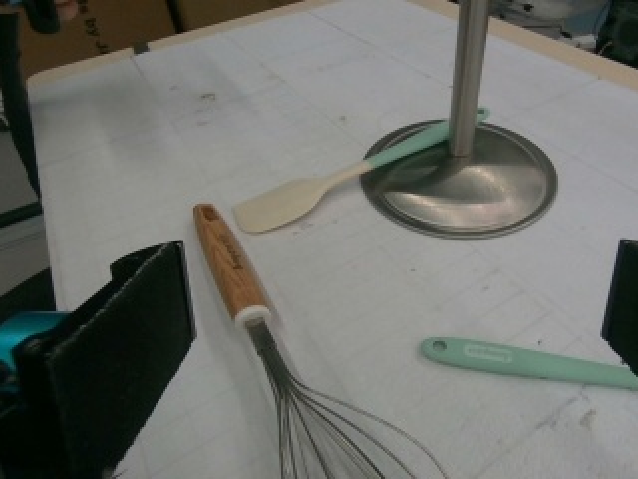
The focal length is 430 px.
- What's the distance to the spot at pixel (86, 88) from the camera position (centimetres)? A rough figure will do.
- About 51 centimetres from the camera.
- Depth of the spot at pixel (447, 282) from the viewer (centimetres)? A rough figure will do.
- The camera is 26 centimetres from the spot at pixel (447, 282).
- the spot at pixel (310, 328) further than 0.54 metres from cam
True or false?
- false
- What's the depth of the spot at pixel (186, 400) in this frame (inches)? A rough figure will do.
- 9 inches or so.
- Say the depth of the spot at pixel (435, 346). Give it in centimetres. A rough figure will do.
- Around 23 centimetres.
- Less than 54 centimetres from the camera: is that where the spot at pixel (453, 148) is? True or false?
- true
